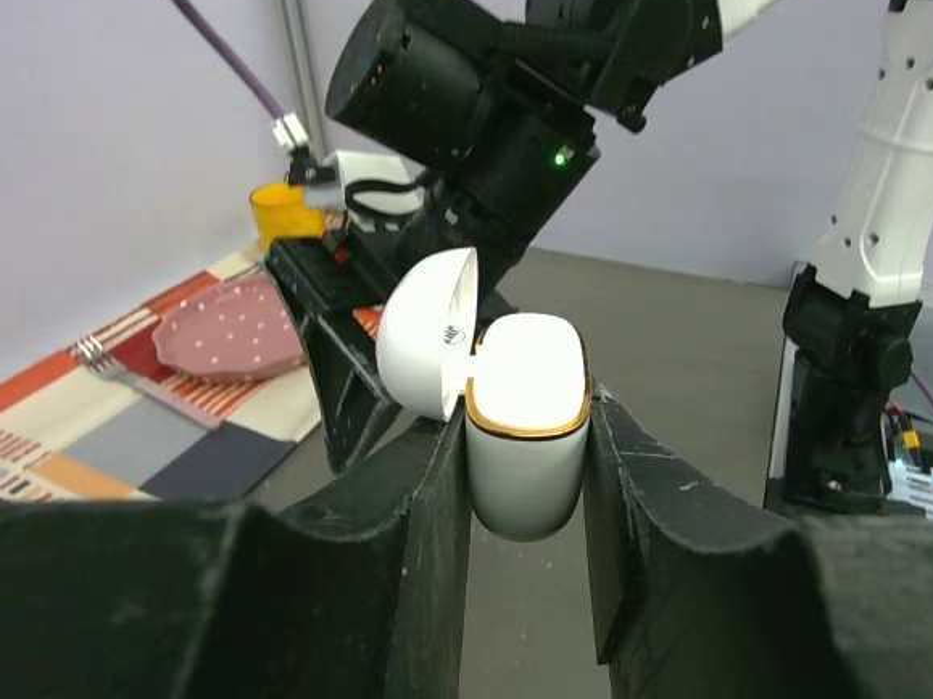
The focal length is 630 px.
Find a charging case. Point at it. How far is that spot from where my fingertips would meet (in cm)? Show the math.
Where the fingertips would meet: at (527, 394), depth ≈ 14.9 cm
Charging case: at (521, 377), depth ≈ 11.2 cm
Ahead = object depth − fingertip depth = 11.2 − 14.9 = -3.7 cm
Right of the fingertips ≈ -0.1 cm
Down from the fingertips ≈ -0.8 cm
Distance = √(ahead² + right² + down²) = √((-3.7)² + (-0.1)² + (-0.8)²) = 3.8 cm
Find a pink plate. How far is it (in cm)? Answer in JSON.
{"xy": [228, 335], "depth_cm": 67.5}
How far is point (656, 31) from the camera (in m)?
0.252
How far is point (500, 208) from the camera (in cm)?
29.1
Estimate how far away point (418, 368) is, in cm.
10.7
